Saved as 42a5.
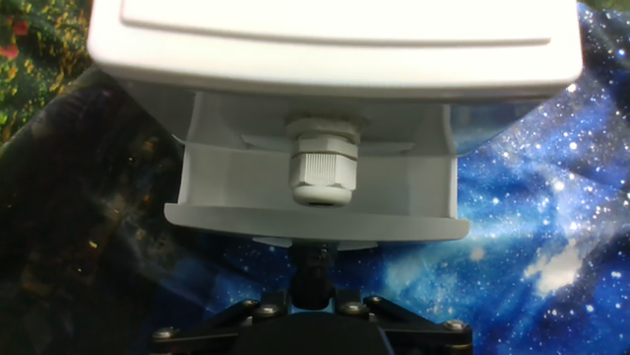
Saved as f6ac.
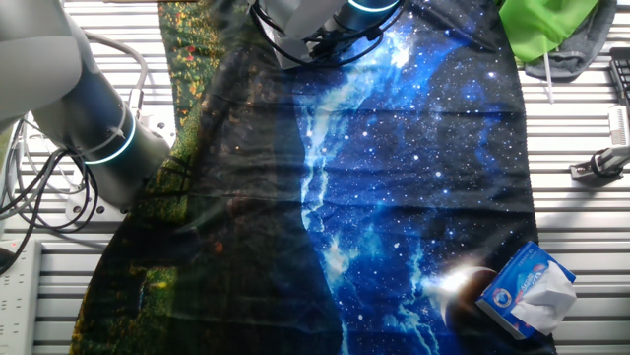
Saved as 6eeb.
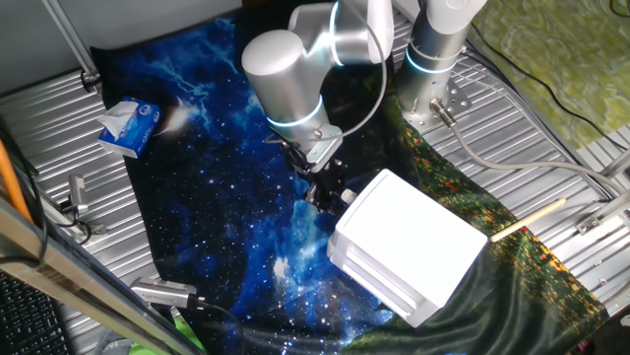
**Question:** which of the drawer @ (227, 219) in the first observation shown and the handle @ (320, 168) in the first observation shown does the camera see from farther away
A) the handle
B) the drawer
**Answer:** B

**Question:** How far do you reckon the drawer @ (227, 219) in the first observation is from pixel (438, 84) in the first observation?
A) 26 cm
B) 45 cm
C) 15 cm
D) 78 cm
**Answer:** C

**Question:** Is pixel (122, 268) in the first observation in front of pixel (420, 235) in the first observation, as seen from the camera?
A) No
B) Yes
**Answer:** A

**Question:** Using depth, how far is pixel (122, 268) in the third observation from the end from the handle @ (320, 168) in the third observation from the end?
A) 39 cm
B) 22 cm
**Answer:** B

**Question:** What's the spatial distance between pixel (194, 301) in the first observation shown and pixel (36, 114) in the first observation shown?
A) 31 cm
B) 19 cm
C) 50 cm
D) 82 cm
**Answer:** B

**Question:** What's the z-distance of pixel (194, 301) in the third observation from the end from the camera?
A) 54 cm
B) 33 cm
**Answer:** B

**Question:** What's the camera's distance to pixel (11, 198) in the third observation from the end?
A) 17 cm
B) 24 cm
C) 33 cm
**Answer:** C

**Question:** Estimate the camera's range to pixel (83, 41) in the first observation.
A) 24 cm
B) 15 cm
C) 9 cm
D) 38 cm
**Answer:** D

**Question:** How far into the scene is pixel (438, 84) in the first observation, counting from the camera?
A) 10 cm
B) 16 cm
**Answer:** B

